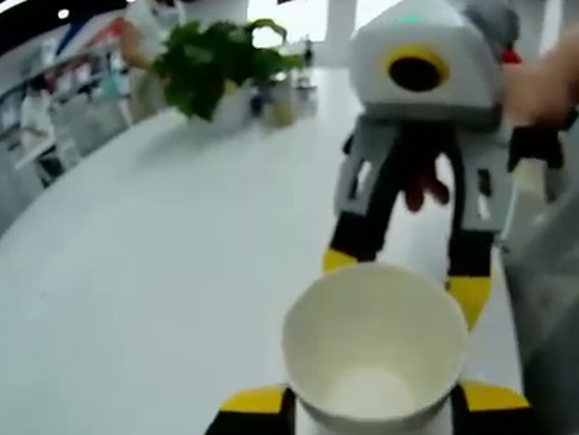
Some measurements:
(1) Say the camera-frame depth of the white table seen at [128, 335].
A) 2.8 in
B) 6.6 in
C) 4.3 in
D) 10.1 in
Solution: D
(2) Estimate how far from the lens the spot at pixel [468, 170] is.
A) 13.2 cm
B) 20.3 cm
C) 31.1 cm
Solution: A
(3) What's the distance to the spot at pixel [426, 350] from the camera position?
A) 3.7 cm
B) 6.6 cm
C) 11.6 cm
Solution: C
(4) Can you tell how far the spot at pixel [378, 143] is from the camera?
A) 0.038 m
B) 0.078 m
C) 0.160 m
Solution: C
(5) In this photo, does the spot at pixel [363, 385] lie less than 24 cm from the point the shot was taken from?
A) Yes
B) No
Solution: A
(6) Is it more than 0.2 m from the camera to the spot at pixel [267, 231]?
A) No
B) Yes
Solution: B
